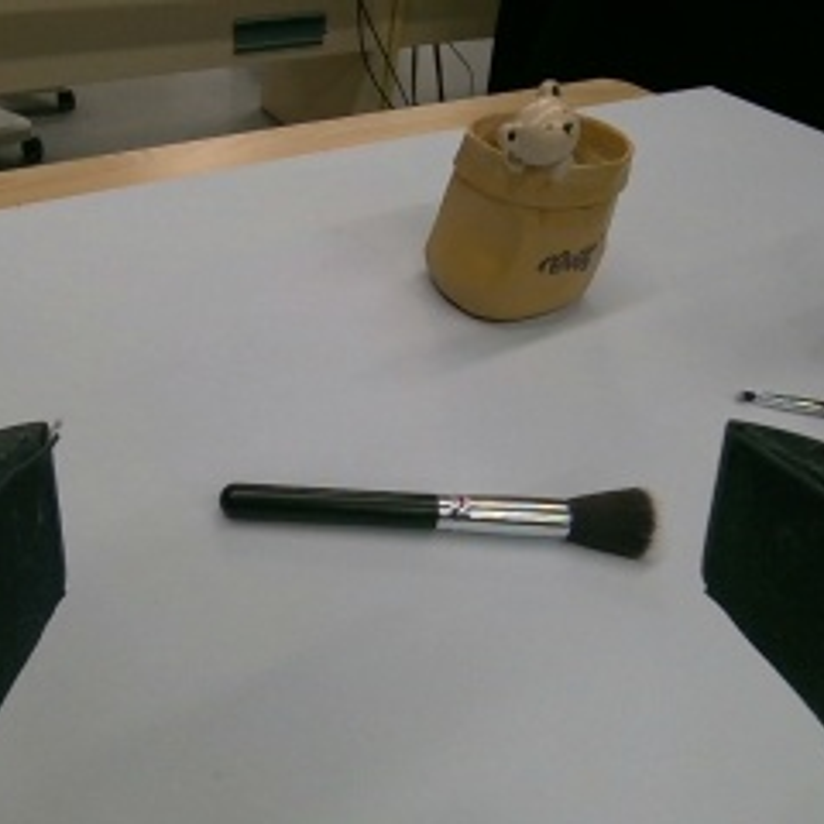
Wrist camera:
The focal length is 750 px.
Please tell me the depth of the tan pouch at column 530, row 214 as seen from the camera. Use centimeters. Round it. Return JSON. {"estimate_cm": 32}
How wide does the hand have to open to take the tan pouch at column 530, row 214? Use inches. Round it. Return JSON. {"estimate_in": 3}
